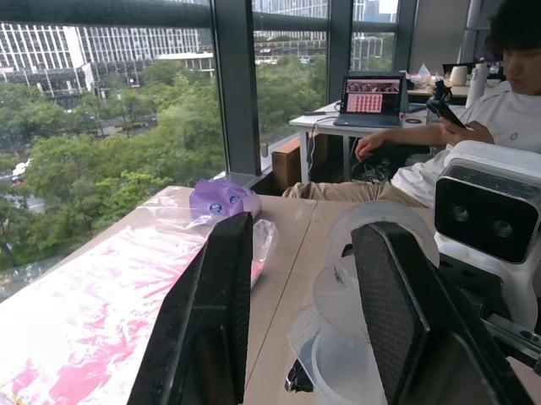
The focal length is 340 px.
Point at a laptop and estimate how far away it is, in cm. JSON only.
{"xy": [369, 100], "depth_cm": 152.3}
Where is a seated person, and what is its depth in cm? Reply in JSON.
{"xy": [473, 109], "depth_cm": 100.0}
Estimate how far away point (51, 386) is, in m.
0.313
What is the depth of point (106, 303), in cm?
42.2
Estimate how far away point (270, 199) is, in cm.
76.6
